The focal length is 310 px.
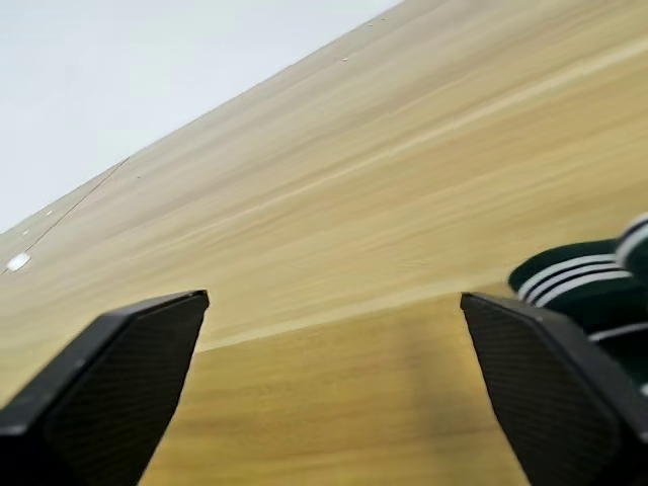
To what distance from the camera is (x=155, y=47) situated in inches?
19.54

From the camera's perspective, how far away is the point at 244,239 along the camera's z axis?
9.16 inches

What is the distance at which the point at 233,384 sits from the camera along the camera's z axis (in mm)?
147

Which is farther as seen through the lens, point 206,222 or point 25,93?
point 25,93

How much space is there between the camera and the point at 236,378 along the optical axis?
0.489 ft

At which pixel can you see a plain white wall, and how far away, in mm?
[152, 61], 510 mm

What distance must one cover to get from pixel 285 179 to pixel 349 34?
0.39 meters

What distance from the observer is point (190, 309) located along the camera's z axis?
8.9cm

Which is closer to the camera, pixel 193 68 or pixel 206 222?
pixel 206 222

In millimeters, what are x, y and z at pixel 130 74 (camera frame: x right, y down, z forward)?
(-338, -318, 521)

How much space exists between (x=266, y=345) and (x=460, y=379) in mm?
89

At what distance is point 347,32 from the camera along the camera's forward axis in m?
0.50

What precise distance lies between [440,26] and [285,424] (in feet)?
1.38

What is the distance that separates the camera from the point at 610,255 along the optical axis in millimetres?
112

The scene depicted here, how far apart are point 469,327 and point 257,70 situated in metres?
0.58

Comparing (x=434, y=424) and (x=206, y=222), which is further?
(x=206, y=222)

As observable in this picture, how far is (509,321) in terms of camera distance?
0.236 ft

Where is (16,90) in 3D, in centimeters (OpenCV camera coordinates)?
(-54.4, -29.7, 52.0)
